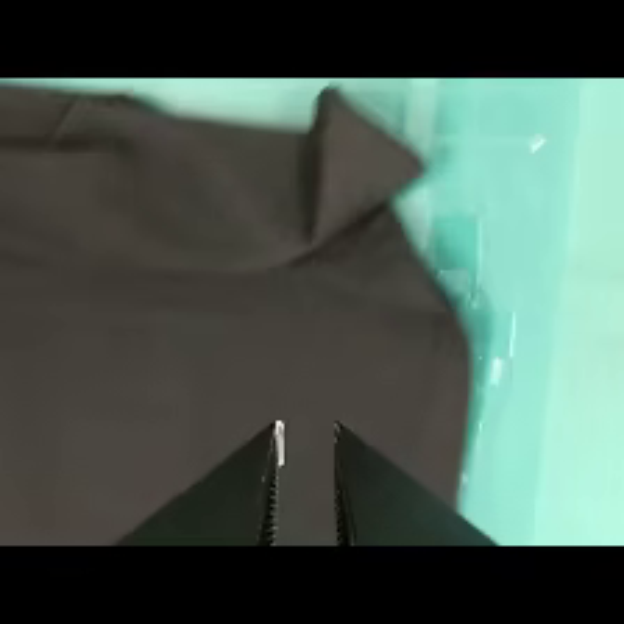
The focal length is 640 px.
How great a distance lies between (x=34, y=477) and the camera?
0.39 metres

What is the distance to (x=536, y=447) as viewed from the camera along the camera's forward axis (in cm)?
33.6

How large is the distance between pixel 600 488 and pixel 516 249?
0.13 metres

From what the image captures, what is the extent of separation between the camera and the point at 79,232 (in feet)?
1.16

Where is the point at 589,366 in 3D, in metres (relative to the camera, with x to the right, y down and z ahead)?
(0.161, 0.010, 0.324)

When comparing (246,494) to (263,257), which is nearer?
(246,494)

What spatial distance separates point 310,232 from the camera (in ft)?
1.09

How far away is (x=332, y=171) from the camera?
0.32 metres

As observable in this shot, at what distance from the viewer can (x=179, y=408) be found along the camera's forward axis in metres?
0.37

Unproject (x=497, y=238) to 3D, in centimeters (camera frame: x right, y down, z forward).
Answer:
(11.5, -5.5, 32.4)

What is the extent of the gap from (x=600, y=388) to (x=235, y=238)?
20.2 centimetres

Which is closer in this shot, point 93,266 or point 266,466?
point 266,466

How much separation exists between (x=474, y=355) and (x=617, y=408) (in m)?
0.07

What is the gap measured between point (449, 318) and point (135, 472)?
0.656 feet

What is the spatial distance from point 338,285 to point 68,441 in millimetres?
185

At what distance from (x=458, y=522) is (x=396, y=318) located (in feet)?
0.76

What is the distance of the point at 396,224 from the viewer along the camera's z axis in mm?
330

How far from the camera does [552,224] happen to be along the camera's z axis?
0.32 metres

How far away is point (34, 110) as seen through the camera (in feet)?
1.15

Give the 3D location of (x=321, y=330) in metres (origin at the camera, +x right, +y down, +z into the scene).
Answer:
(0.027, -0.009, 0.345)

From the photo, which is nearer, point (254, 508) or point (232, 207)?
point (254, 508)
